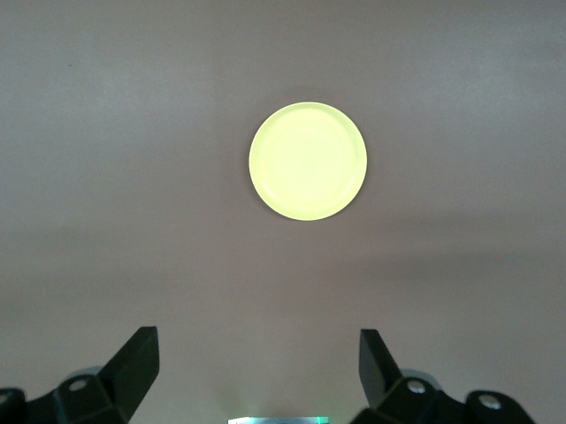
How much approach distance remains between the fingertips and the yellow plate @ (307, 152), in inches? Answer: 15.5 inches more.
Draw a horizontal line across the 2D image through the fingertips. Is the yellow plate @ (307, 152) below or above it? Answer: The yellow plate @ (307, 152) appears above the fingertips in the 2D image.
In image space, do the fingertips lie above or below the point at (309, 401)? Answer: The fingertips appear above the point at (309, 401) in the picture.
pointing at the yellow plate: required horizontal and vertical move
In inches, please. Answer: I'd say 1.9 inches to the right and 4.4 inches up.
